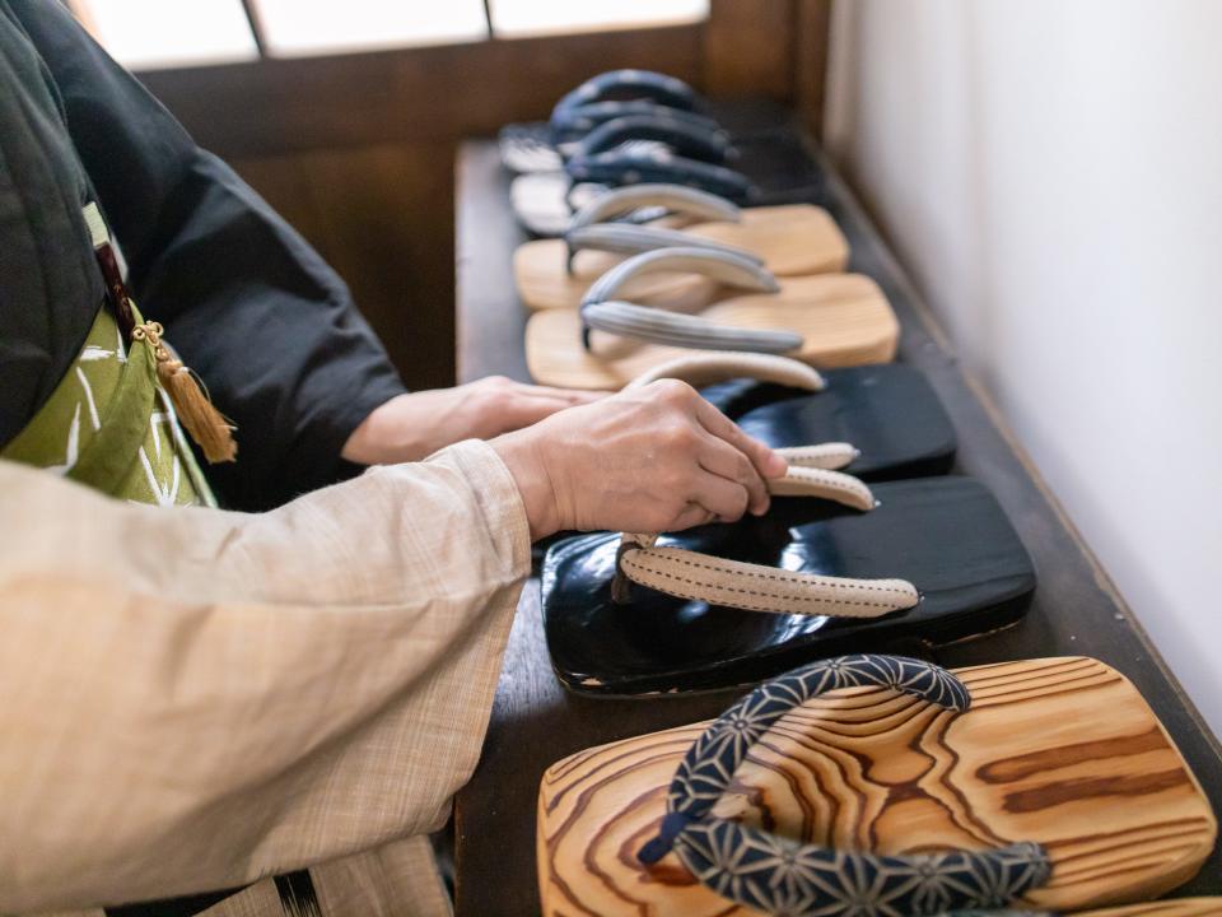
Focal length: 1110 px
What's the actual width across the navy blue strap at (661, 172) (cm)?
2.3 cm
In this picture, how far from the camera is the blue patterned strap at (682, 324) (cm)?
67.9 cm
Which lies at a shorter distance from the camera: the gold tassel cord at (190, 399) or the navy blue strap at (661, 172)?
the gold tassel cord
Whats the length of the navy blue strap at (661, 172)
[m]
0.143 m
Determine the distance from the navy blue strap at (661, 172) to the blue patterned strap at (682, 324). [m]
0.190 m
